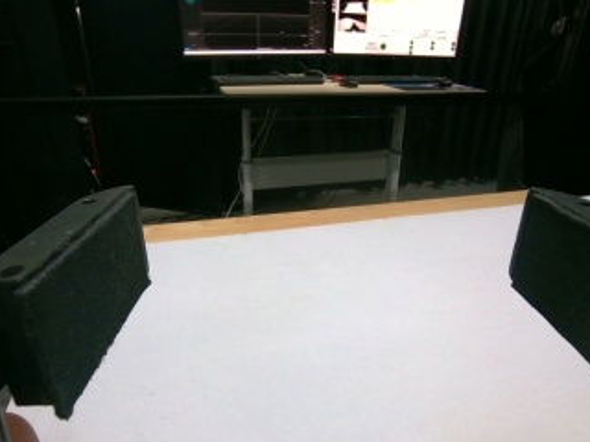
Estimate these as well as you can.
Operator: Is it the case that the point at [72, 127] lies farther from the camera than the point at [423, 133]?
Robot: no
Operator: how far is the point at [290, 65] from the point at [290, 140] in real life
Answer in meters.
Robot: 0.53
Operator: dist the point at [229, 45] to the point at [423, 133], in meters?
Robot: 1.50
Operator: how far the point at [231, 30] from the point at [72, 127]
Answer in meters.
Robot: 0.73
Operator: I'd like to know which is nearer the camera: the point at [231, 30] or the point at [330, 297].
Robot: point at [330, 297]
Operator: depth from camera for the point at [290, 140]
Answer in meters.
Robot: 2.32
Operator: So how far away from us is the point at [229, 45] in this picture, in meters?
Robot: 1.65
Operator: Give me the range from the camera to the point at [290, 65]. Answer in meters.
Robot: 1.85
